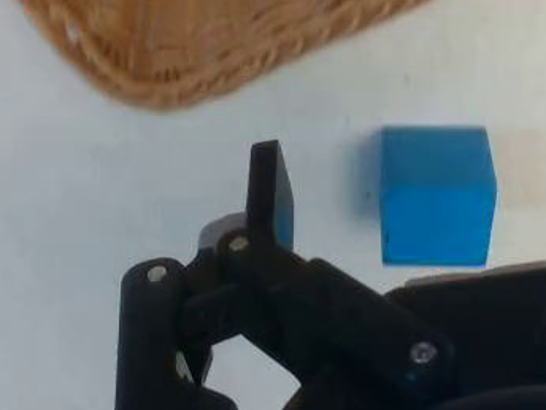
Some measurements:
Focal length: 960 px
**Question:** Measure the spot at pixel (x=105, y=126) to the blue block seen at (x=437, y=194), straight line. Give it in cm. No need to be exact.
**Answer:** 16

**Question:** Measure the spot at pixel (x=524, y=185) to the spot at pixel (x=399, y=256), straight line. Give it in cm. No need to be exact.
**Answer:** 8

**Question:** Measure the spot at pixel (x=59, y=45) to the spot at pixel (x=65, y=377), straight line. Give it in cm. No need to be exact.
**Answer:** 28

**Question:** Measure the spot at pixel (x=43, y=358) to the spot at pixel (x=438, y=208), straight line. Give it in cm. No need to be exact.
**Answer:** 28

